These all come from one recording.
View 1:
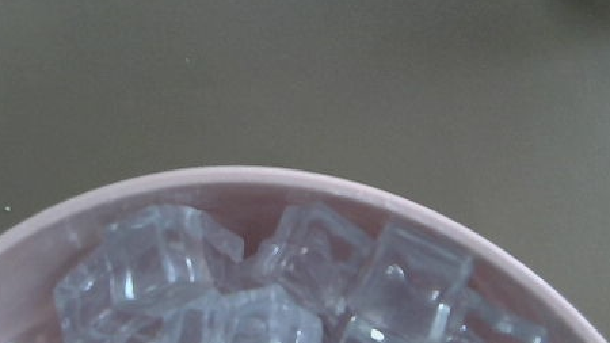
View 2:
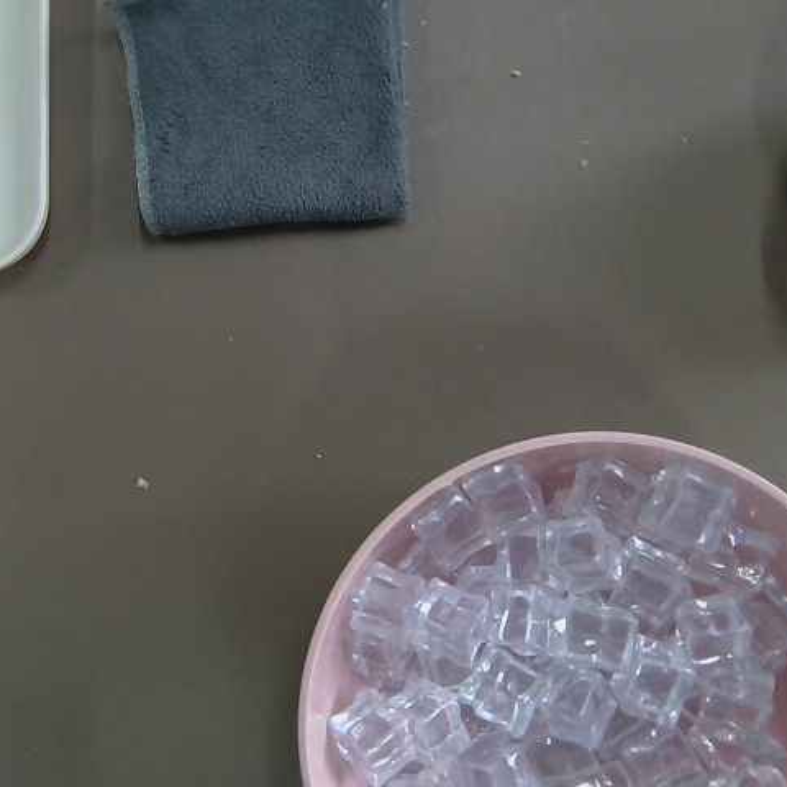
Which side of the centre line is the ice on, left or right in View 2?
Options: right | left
right
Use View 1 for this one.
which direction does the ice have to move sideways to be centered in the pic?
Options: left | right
left
